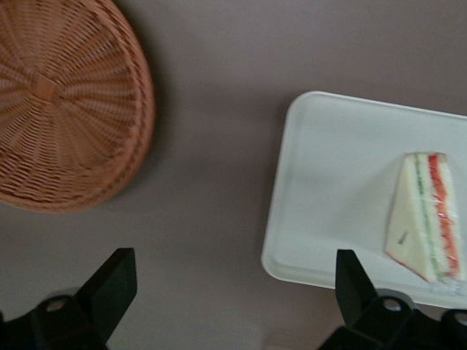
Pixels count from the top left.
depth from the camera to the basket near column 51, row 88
413 mm
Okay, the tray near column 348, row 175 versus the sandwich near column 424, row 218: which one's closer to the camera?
the sandwich
